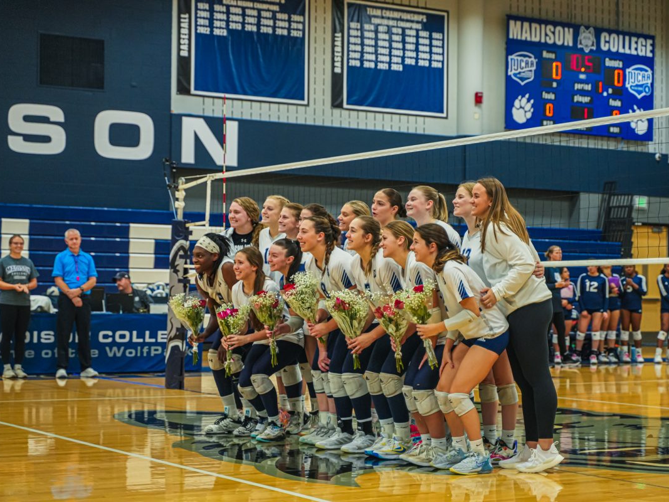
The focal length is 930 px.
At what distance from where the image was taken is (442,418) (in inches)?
204

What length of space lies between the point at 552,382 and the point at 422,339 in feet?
2.41

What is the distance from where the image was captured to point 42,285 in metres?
14.9

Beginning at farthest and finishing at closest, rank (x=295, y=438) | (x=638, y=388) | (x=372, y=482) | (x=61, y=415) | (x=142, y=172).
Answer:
(x=142, y=172)
(x=638, y=388)
(x=61, y=415)
(x=295, y=438)
(x=372, y=482)

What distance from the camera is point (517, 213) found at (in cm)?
509

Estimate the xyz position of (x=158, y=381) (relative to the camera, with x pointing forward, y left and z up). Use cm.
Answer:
(1089, 205, -152)

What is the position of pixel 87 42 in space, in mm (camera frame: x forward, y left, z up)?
(15869, 4206, 3540)

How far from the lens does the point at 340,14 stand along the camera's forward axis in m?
18.1

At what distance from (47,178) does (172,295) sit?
7.06 m

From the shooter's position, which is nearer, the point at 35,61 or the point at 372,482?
the point at 372,482

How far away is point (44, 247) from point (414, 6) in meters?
8.79

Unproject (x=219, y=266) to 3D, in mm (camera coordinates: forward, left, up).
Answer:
(6706, 832, -111)

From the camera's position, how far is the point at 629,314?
1457cm

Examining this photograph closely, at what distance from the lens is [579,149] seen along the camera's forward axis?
1959cm

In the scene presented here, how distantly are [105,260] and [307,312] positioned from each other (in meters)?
10.5

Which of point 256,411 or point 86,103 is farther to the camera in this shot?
point 86,103

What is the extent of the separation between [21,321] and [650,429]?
7.42 metres

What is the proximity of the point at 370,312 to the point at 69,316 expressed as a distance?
21.7 ft

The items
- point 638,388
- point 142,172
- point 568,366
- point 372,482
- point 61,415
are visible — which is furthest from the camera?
point 142,172

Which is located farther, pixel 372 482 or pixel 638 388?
pixel 638 388

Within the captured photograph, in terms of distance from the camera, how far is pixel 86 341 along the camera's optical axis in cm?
1134

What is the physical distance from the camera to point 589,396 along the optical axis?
30.0ft

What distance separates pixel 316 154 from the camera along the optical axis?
17.4 m
